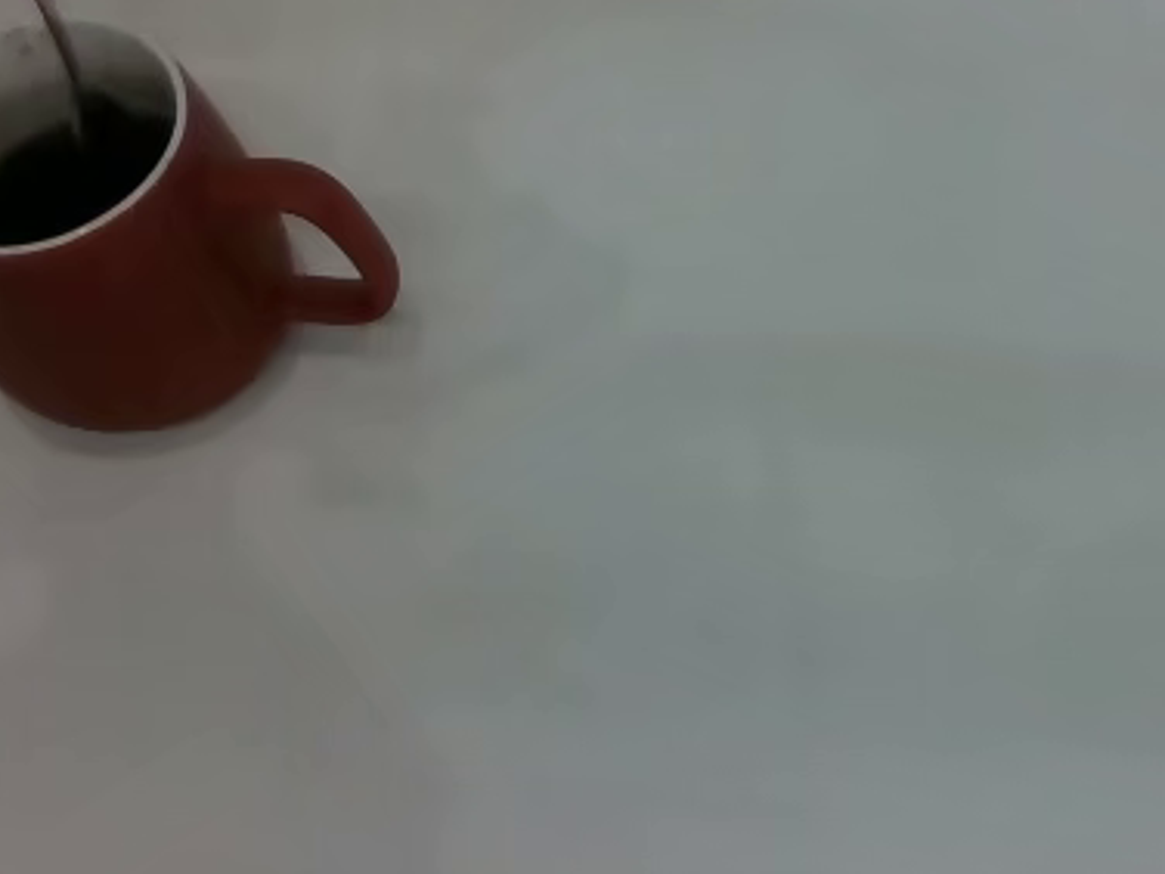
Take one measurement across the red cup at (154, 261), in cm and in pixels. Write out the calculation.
Physical size ≈ 11.8 cm
Edges: (23, 28), (231, 398)
Apparent size = √((231 − 23)² + (398 − 28)²) = 424 px
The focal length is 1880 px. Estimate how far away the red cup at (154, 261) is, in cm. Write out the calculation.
Depth = focal length × physical size / apparent size = 1880 × 11.8 / 424 = 52.3 cm
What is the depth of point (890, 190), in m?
0.62
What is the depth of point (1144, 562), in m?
0.55
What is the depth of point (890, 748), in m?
0.52
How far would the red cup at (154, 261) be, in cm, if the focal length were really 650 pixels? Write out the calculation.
Depth = focal length × physical size / apparent size = 650 × 11.8 / 424 = 18.1 cm
